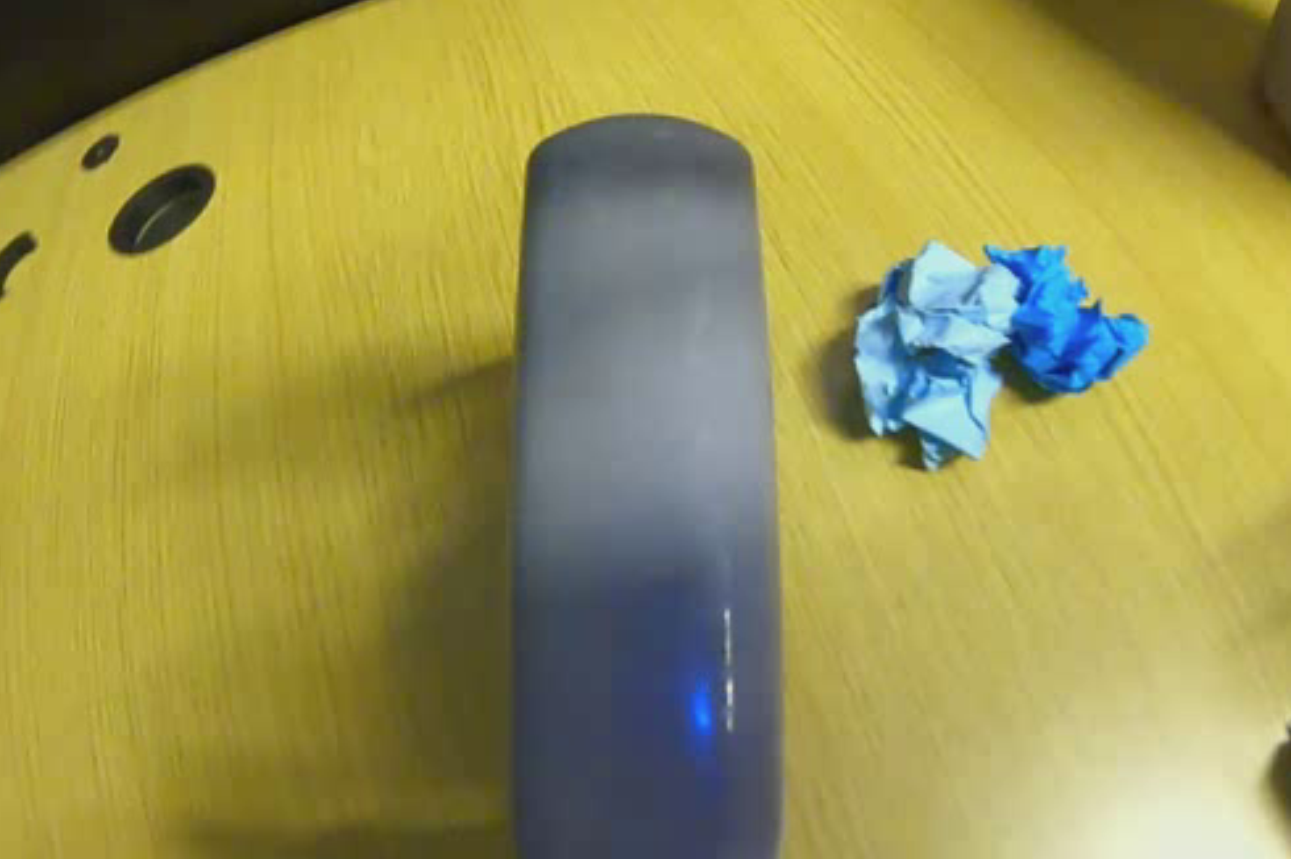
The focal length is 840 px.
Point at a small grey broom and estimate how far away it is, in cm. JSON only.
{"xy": [644, 557], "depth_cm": 10.4}
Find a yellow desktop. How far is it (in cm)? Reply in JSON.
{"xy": [233, 609], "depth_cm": 20.5}
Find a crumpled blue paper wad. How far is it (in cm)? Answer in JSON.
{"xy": [984, 341], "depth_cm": 19.0}
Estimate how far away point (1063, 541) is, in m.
0.190
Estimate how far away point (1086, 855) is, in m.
0.163
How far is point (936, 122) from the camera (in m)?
0.257
